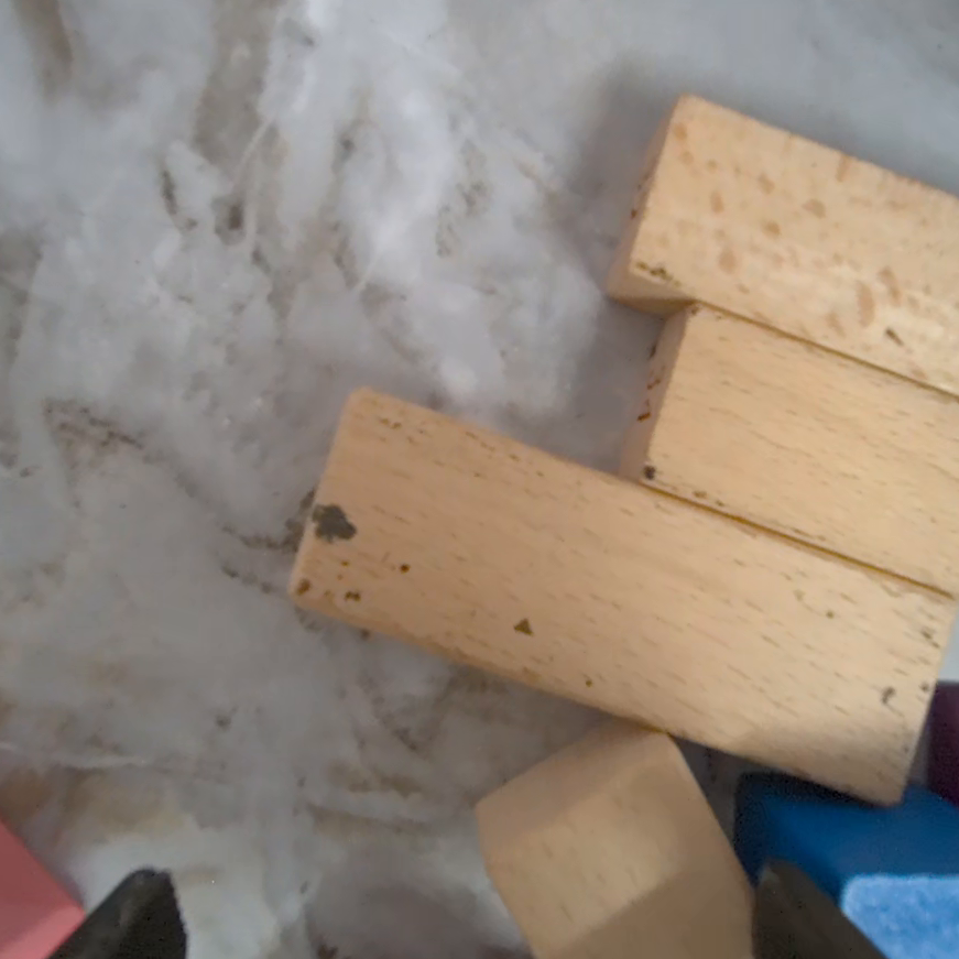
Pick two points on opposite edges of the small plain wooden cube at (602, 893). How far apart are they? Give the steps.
True span: about 2.7 cm
Edge pixels: (525, 936), (720, 828)
Apparent span = sqrt((720 - 525)^2 + (936 - 828)^2) = 223 px
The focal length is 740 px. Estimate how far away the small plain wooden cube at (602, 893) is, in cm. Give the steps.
Depth = focal length * true span / apparent span = 740 * 2.7 / 223 = 9.0 cm
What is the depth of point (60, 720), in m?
0.107
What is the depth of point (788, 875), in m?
0.089
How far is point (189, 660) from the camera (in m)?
0.108
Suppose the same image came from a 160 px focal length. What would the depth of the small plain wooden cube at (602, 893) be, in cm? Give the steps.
Depth = focal length * true span / apparent span = 160 * 2.7 / 223 = 1.9 cm
